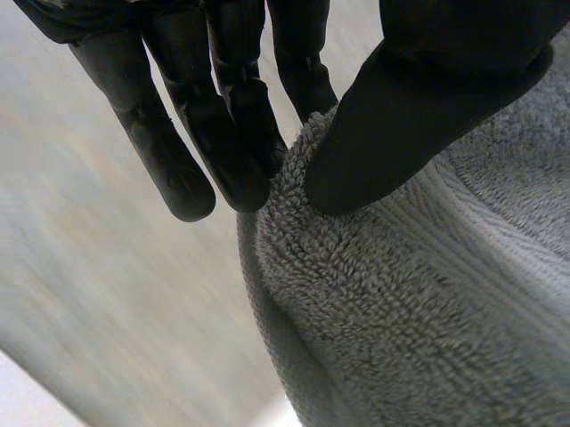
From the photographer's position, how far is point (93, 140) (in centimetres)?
49.9

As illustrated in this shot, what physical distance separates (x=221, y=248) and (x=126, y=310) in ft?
0.543

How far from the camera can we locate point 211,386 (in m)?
0.549

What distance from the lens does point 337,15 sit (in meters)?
0.578

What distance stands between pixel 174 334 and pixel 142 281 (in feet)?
0.314

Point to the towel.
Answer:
[427,310]

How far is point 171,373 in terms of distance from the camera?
0.534 metres

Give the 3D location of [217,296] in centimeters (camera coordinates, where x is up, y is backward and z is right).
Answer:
(-12.6, -54.7, -10.7)

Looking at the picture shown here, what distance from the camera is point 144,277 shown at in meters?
0.521

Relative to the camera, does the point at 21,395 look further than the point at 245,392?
No

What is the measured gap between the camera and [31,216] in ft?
1.585

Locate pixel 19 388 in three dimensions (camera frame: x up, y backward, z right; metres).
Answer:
(-0.219, -0.441, -0.339)

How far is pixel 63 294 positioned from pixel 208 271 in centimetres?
20.5

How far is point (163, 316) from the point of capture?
52.9 centimetres

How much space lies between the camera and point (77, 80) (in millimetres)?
492

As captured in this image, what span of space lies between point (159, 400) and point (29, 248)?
0.961 feet
